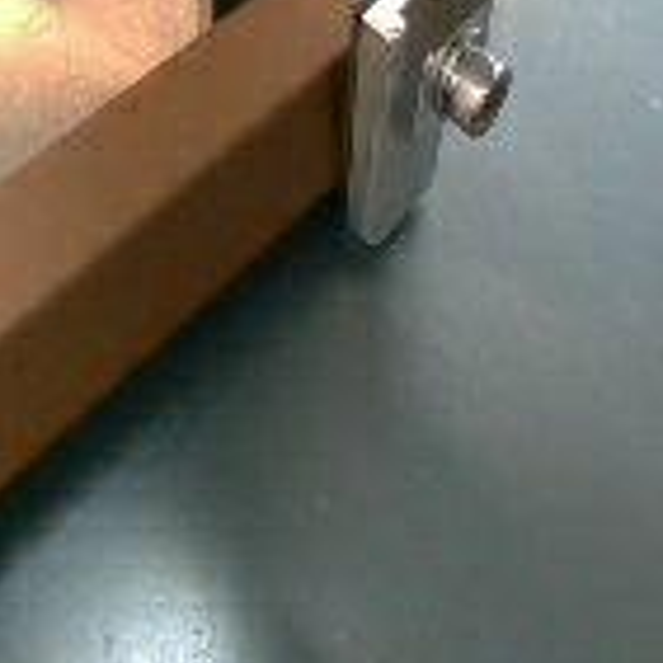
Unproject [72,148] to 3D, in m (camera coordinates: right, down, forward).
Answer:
(-0.044, -0.023, 0.121)

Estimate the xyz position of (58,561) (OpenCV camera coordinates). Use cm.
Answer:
(-4.4, 2.8, 11.6)

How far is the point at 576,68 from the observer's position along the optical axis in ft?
0.55

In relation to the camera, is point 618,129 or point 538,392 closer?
point 538,392

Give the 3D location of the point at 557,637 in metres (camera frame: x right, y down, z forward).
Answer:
(0.035, 0.036, 0.121)

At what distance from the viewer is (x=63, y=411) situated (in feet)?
0.41

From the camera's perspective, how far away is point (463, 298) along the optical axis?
0.14 metres

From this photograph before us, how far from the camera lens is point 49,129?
0.485 feet

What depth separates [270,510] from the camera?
12.3cm

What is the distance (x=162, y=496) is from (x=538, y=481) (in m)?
0.06

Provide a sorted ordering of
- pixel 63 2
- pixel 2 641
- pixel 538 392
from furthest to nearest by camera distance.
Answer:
pixel 63 2
pixel 538 392
pixel 2 641

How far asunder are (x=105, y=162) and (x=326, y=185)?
0.143ft

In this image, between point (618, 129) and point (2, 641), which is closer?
point (2, 641)

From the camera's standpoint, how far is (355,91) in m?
0.13

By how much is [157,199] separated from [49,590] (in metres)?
0.05

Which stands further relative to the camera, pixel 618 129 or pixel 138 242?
pixel 618 129

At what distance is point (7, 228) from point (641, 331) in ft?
0.38

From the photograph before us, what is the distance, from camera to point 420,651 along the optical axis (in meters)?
0.12

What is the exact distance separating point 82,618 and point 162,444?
0.96 inches

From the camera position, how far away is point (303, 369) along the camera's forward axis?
133 millimetres

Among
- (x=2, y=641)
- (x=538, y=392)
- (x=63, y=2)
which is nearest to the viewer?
(x=2, y=641)

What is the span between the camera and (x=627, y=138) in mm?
161

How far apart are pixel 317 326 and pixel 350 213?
0.065 feet
